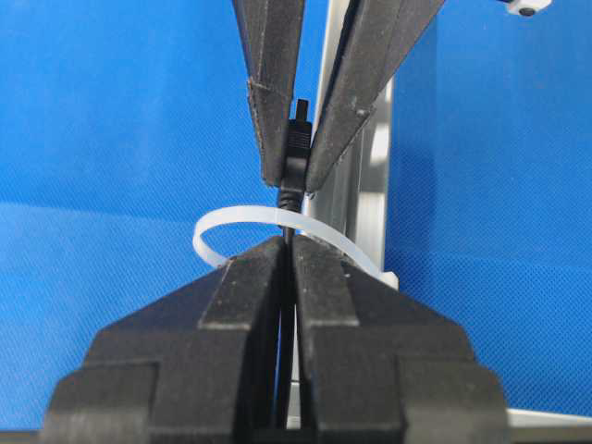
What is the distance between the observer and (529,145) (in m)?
0.25

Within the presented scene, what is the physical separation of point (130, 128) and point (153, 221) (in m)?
0.05

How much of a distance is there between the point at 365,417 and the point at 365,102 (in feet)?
0.26

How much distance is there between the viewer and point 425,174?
246 mm

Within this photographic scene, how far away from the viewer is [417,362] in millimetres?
78

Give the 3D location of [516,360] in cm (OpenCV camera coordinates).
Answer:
(7.8, 4.5, 21.0)

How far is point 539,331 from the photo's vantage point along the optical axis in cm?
21.5

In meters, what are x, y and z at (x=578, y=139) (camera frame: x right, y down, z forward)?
(0.121, -0.039, 0.253)

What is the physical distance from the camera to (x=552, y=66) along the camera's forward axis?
27.2 centimetres

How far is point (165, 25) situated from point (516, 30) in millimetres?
166

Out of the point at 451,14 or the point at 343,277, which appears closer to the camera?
the point at 343,277

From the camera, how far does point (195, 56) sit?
278mm

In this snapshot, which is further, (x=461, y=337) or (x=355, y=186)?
(x=355, y=186)

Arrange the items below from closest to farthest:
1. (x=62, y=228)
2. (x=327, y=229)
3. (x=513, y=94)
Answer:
1. (x=327, y=229)
2. (x=62, y=228)
3. (x=513, y=94)

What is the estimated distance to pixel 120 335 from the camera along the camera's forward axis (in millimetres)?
85

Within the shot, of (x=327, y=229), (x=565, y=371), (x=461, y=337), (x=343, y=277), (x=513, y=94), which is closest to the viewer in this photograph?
(x=461, y=337)

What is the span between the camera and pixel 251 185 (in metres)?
0.24

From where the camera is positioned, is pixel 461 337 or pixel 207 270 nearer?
pixel 461 337

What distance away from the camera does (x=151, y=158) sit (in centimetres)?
25.1

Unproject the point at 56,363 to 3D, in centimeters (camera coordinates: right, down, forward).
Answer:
(-8.3, 4.7, 21.1)

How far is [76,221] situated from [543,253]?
0.18 metres

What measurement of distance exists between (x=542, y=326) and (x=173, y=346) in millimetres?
172

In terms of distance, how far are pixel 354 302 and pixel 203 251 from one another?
8.8cm
